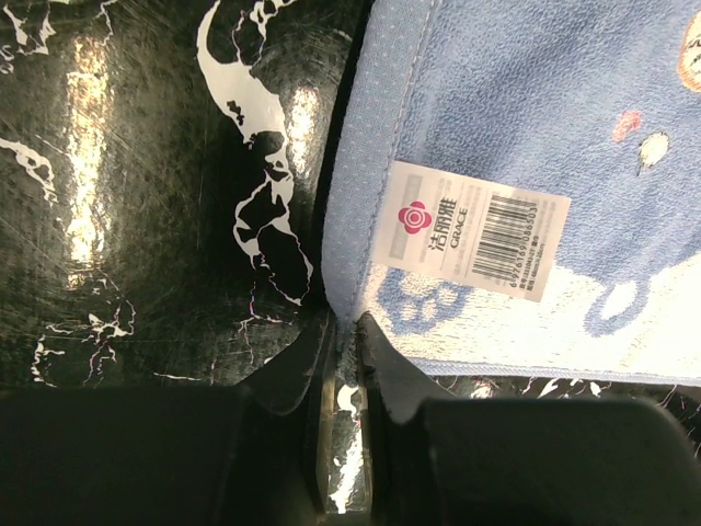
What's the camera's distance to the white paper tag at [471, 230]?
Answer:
About 15.5 centimetres.
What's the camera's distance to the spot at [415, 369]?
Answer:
About 9.3 centimetres.
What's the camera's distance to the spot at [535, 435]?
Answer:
About 3.2 centimetres.
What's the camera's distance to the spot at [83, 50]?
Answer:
About 10.1 centimetres.
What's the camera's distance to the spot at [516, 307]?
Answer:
About 17.7 centimetres.
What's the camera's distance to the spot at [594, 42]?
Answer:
About 13.7 centimetres.
